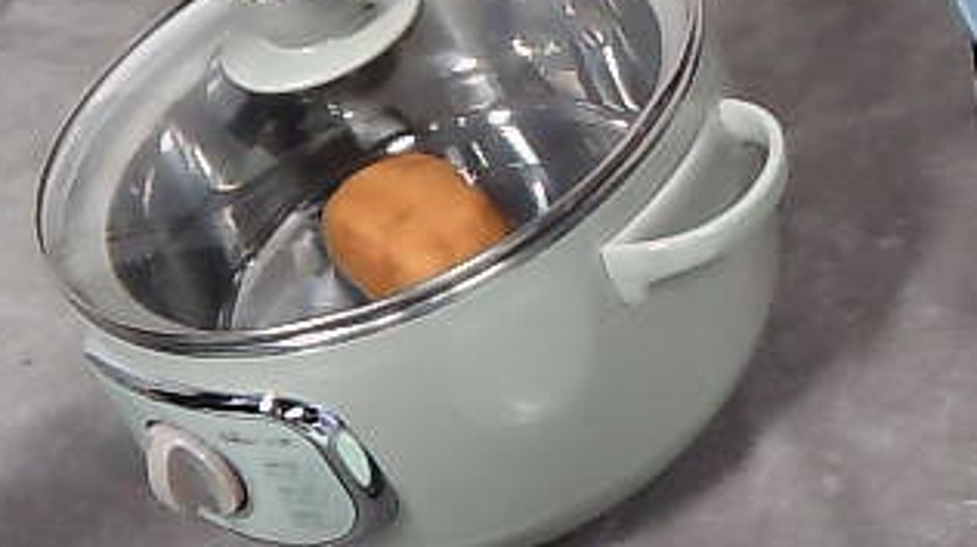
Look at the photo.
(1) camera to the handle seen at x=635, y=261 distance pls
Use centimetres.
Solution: Roughly 40.9cm
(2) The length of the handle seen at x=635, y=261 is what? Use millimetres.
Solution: Roughly 72mm
